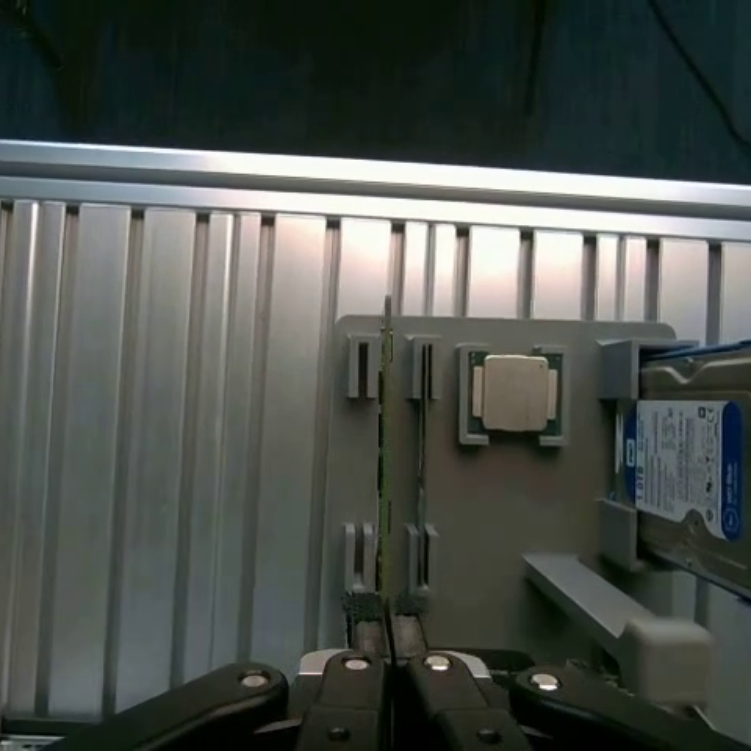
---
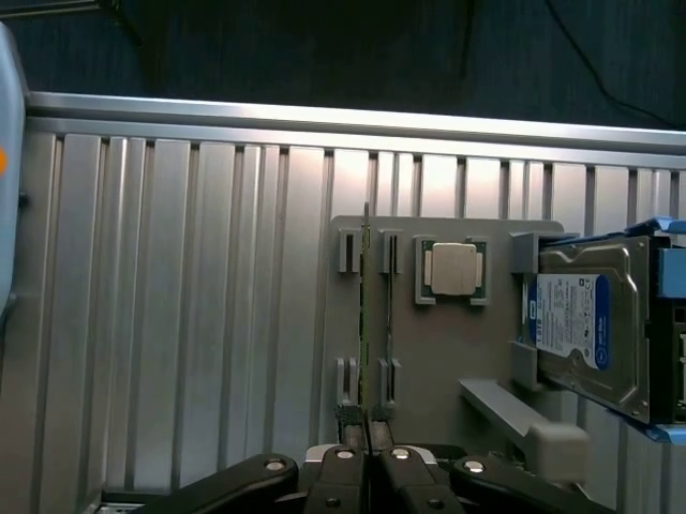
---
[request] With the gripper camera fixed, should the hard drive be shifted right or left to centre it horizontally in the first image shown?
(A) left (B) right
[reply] A
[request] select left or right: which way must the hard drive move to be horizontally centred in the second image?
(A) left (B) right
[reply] A
